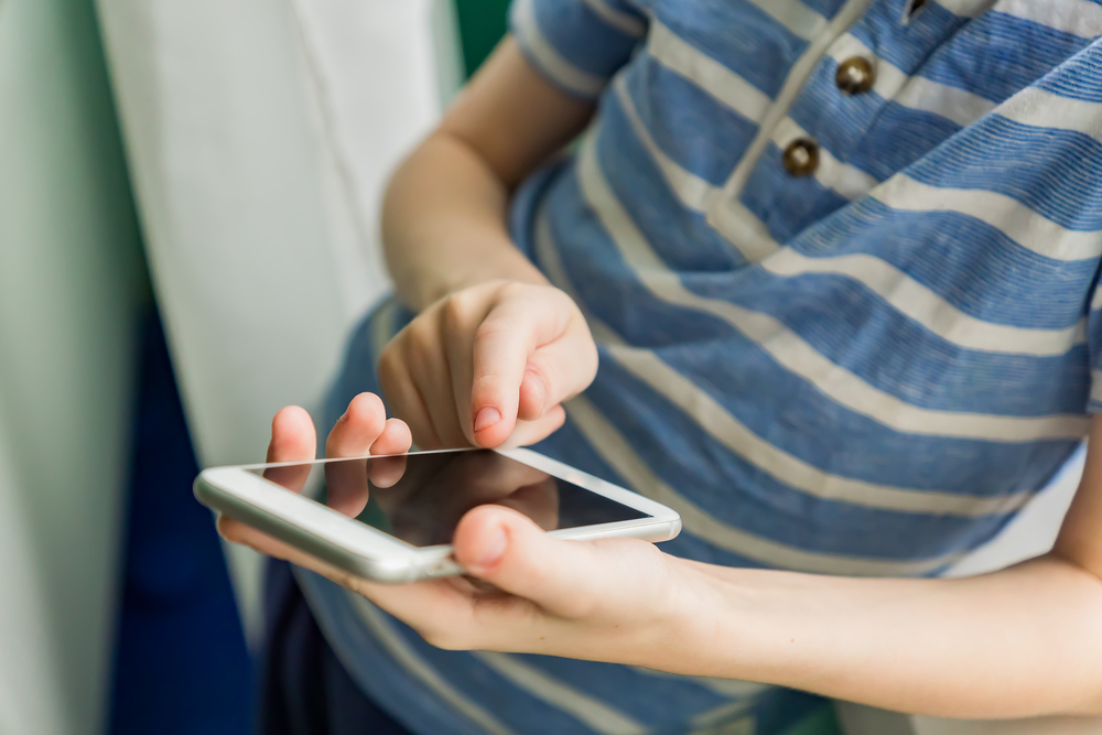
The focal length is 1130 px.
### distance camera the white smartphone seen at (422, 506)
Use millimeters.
~332 mm

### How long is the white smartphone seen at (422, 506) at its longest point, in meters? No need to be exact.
~0.14 m

